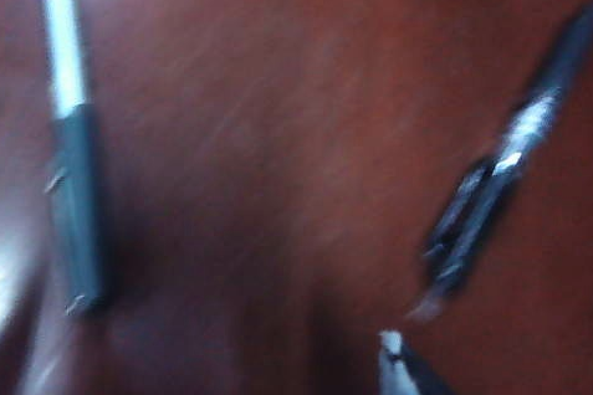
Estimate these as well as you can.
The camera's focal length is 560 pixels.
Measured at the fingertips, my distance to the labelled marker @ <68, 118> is 9.4 cm.
